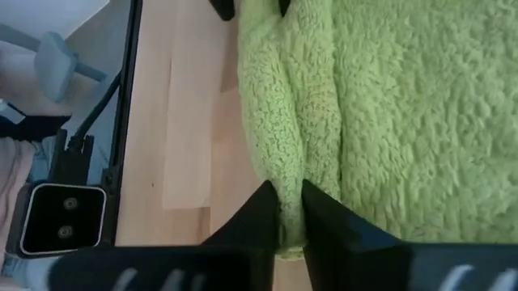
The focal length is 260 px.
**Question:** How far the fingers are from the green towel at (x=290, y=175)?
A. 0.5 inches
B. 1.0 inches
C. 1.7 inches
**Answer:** A.

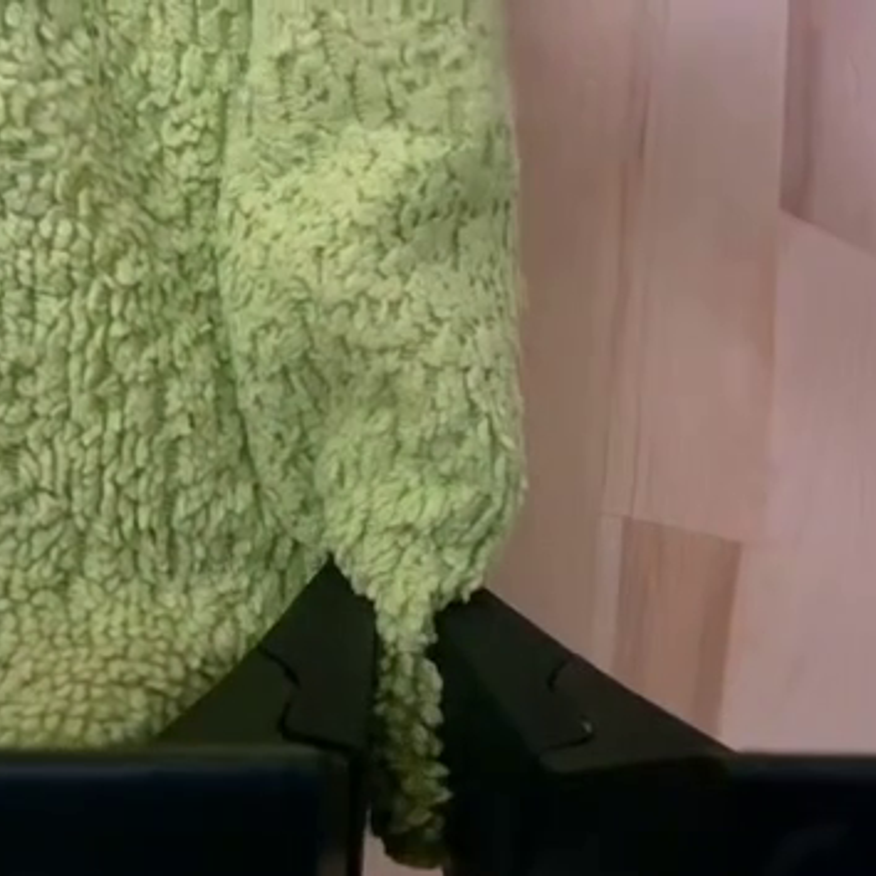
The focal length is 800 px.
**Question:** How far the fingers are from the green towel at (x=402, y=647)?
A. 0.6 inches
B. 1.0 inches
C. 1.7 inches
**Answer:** B.

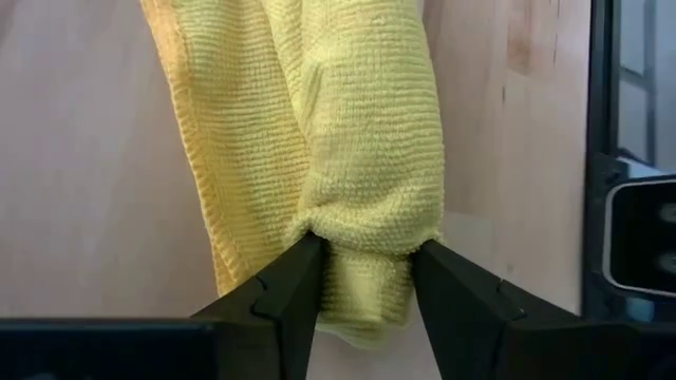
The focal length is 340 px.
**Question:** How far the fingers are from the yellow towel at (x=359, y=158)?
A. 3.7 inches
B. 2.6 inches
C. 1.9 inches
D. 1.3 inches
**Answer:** D.

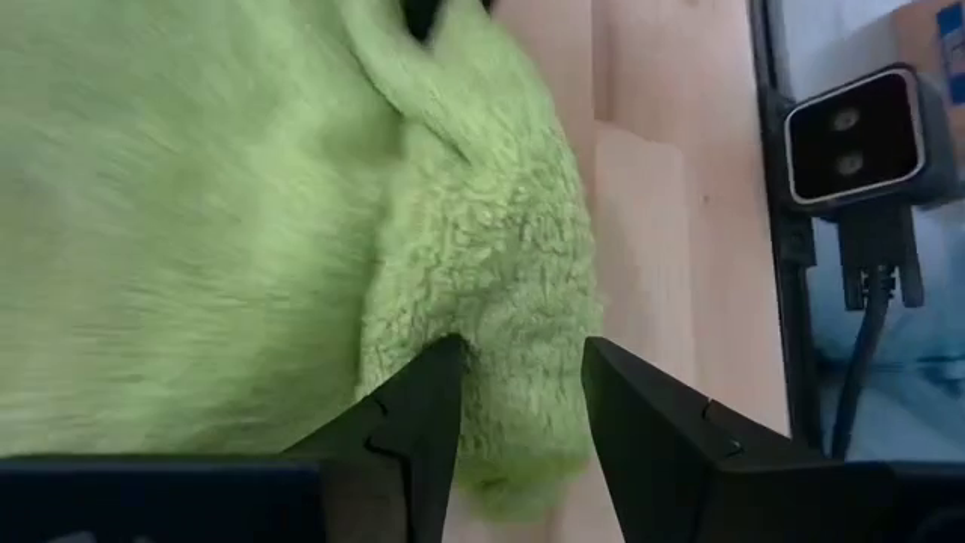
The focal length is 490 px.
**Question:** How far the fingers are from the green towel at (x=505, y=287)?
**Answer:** 0.7 inches

